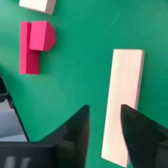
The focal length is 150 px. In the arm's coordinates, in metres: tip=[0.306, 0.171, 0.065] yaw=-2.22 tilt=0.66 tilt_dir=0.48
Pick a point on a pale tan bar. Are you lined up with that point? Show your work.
Pale tan bar: at (126, 88)
Spot straight below the gripper: (132, 98)
Offset right in the picture ≈ -0.006 m
Offset up in the picture ≈ 0.010 m
Picture right, in the arm's axes = (cos(yaw), sin(yaw)) = (cos(-2.22), sin(-2.22)) = (-0.605, -0.797)
Picture up, in the arm's axes = (-sin(yaw), cos(yaw)) = (0.797, -0.605)
Move = offset right · picture right + offset up · picture up = -0.006 · (-0.605, -0.797) + 0.010 · (0.797, -0.605) = (0.012, -0.001) m
Target = tip + move = (0.306, 0.171) + (0.012, -0.001) = (0.318, 0.170) m
Distance to move = √(0.012² + (-0.001)²) = 0.012 m
Lined up (within 0.02 m)? 0.012 < 0.02, so yes
